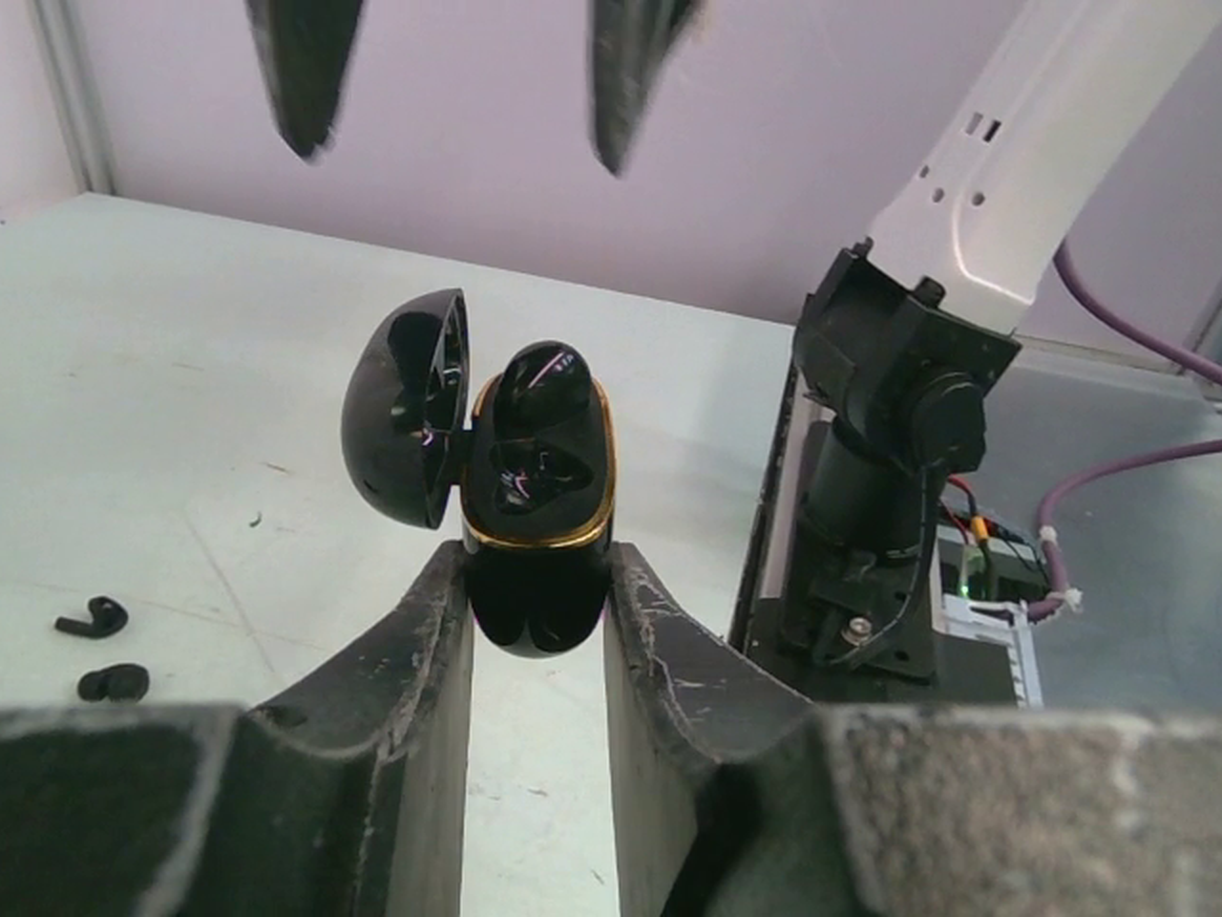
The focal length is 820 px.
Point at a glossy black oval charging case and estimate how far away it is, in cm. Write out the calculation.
Pixel: (529, 463)
Endpoints: (382, 325), (607, 579)
Size in pixels = sqrt((607 - 382)**2 + (579 - 325)**2) = 339 px
Physical size ~ 5.1 cm
Depth = focal length * physical size / size in pixels = 820 * 5.1 / 339 = 12.3 cm
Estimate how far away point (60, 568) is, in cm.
39.8
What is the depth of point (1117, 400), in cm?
59.1
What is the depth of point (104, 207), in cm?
78.8
